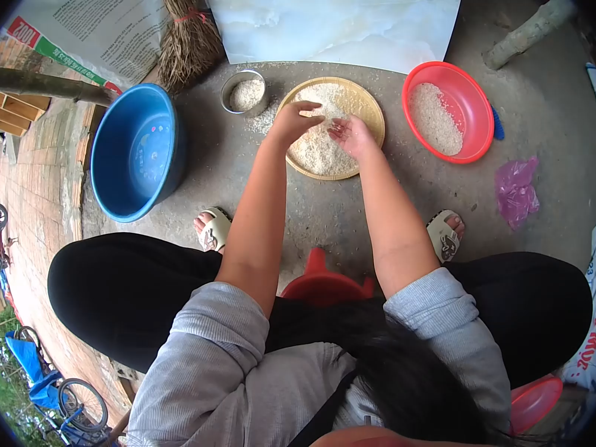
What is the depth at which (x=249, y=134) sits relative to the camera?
0.573 m

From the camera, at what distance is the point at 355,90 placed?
0.501 metres

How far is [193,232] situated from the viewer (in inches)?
25.01

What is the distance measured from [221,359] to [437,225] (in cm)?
52.8

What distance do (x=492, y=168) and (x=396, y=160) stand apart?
0.323m

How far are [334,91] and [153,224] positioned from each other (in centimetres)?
68.2

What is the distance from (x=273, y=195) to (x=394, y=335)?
0.249m

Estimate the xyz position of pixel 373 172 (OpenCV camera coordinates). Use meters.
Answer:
(0.127, -0.085, 0.363)

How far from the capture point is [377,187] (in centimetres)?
34.0

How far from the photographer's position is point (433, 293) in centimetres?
19.7

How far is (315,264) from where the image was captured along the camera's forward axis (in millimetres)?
520

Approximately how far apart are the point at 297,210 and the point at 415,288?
0.405 m

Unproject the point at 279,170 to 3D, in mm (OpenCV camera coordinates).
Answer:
(-30, -85, 361)

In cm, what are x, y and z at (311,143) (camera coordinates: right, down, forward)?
(3.4, -19.9, 54.4)

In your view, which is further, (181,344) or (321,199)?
(321,199)

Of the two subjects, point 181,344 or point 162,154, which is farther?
point 162,154

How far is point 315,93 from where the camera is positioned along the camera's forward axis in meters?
0.517

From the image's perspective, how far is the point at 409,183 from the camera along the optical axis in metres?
0.524

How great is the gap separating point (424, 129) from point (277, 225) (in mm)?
441

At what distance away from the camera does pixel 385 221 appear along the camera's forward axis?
0.300 meters
